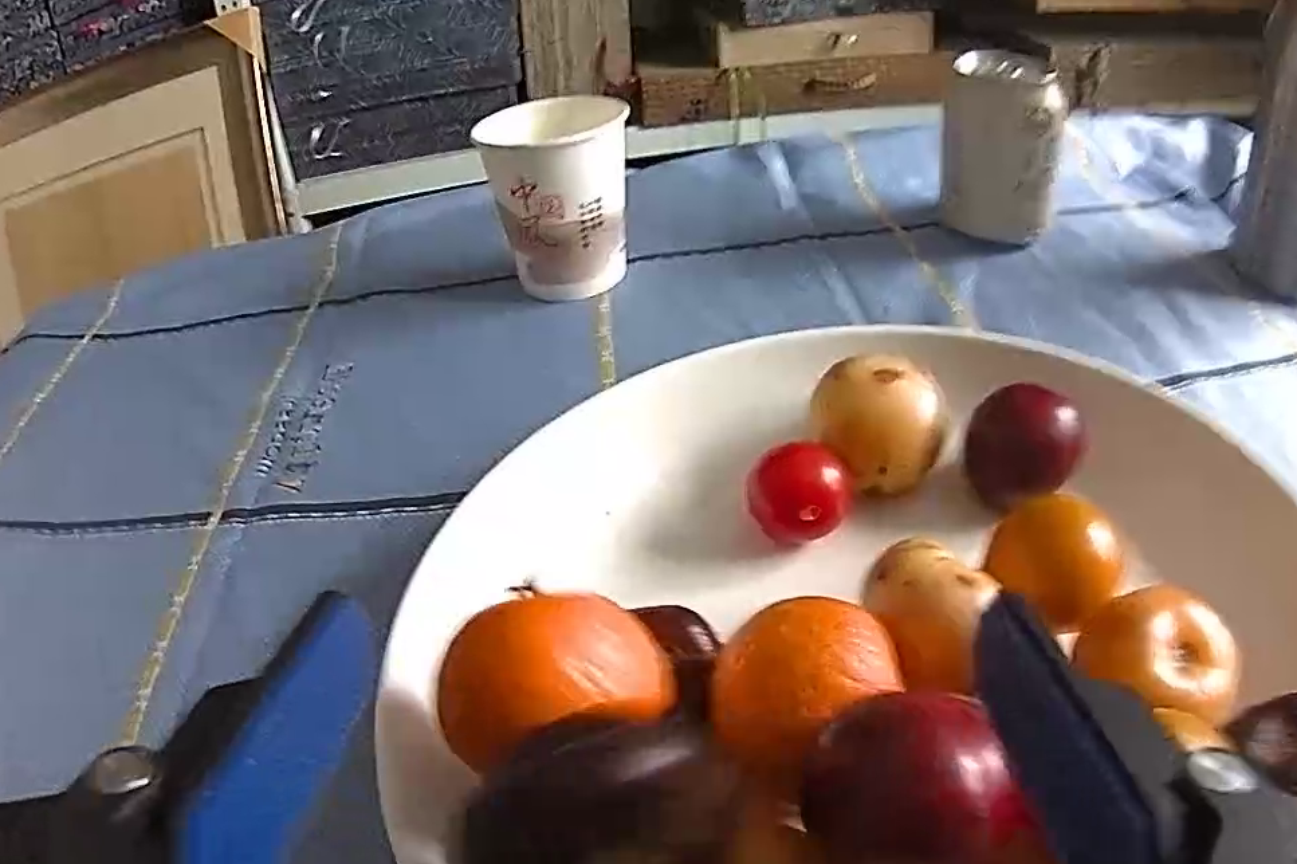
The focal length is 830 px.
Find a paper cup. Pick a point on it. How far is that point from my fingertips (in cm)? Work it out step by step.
Where the fingertips would meet: pixel (667, 598), depth ≈ 13.1 cm
Paper cup: pixel (550, 154), depth ≈ 34.2 cm
Forward = object depth − fingertip depth = 34.2 − 13.1 = 21.1 cm
Right of the fingertips ≈ -5.1 cm
Down from the fingertips ≈ -13.2 cm
Total distance = √(forward² + right² + down²) = √(21.1² + (-5.1)² + (-13.2)²) = 25.4 cm
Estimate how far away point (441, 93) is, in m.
1.17
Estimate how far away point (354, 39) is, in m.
1.09
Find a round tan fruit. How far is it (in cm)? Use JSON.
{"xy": [923, 590], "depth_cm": 17.6}
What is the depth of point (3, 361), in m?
0.39
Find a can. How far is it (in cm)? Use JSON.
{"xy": [1005, 113], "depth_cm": 36.4}
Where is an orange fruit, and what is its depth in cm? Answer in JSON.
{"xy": [529, 663], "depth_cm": 15.1}
